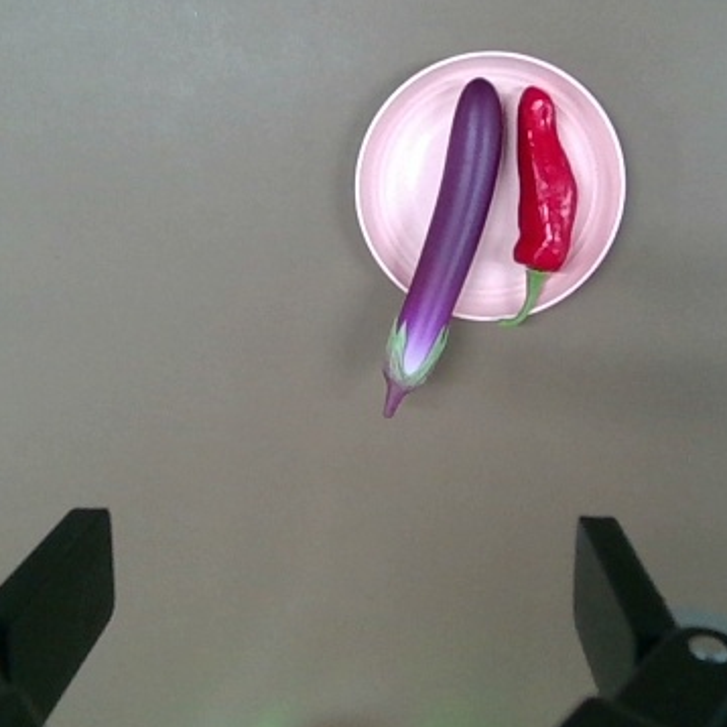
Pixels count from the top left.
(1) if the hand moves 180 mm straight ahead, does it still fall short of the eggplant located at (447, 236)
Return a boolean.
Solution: true
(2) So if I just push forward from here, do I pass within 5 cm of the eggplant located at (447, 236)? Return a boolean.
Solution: false
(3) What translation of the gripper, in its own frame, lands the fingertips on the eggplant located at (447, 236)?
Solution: 47 mm to the right, 48 mm up and 390 mm forward
